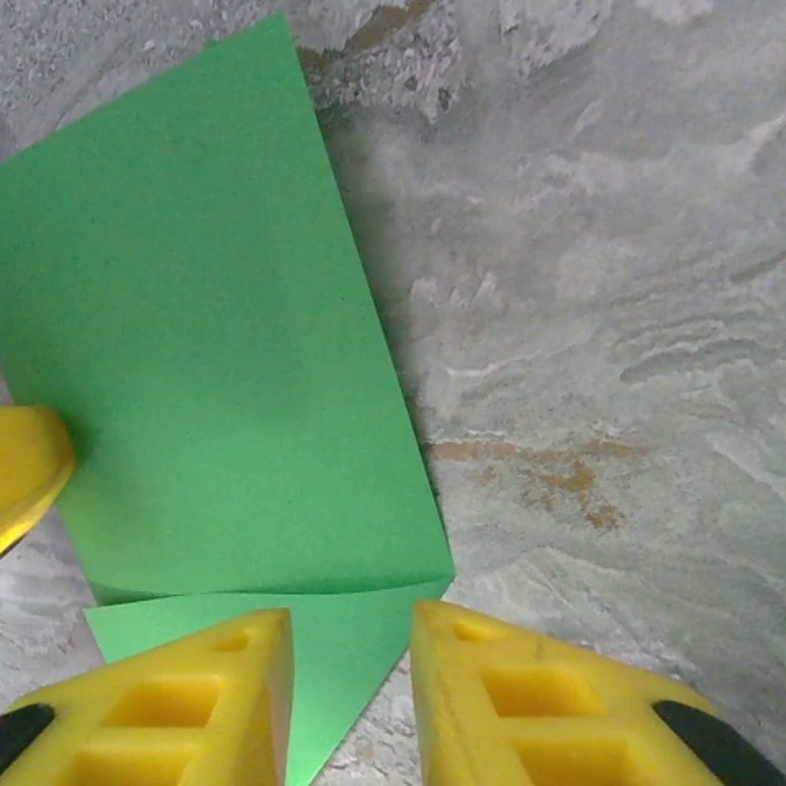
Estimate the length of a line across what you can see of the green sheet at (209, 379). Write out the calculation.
Physical size ≈ 13.7 cm
Edge pixels: (107, 104), (341, 732)
Apparent size = √((341 − 107)² + (732 − 104)²) = 670 px
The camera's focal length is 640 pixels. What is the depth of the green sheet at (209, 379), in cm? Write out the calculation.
Depth = focal length × physical size ÷ apparent size = 640 × 13.7 ÷ 670 = 13.1 cm
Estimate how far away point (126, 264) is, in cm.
12.6
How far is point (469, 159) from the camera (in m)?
0.102
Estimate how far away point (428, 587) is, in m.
0.118
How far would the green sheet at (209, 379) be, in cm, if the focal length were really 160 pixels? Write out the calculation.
Depth = focal length × physical size ÷ apparent size = 160 × 13.7 ÷ 670 = 3.3 cm
